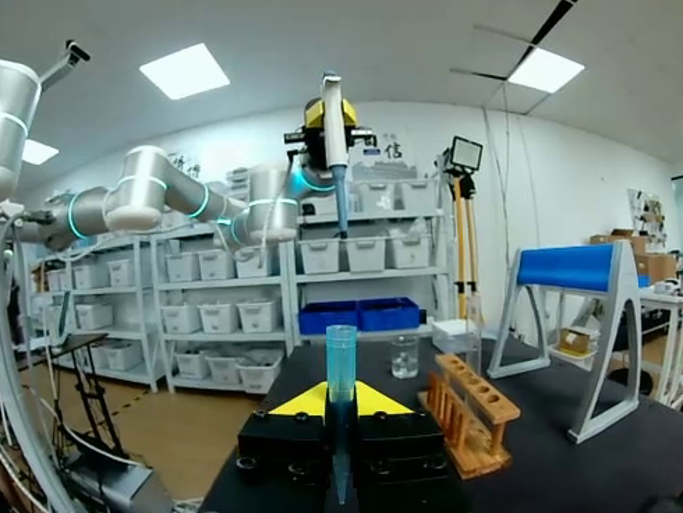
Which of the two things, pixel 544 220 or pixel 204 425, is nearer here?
pixel 204 425

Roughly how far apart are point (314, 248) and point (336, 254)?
0.519ft

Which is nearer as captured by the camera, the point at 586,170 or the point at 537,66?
the point at 537,66

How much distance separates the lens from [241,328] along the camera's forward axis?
2.239 metres

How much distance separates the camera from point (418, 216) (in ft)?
6.678

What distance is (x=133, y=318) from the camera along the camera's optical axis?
2587mm

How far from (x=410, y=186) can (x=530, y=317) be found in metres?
1.917

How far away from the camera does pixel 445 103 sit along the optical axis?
2.662m

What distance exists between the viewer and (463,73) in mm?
2090

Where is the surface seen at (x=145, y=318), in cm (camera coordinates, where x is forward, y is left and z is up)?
(251.8, 203.9, -60.5)

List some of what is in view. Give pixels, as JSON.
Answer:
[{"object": "rack", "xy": [476, 404]}]

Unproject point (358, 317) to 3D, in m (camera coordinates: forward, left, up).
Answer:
(2.071, -0.125, -0.431)

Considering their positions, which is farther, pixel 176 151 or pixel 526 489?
pixel 176 151

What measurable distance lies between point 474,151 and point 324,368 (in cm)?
182.1

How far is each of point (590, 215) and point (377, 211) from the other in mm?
2811

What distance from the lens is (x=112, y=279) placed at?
2.106m

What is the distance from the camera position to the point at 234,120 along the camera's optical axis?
107.15 inches

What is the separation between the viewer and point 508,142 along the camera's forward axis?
2536 mm
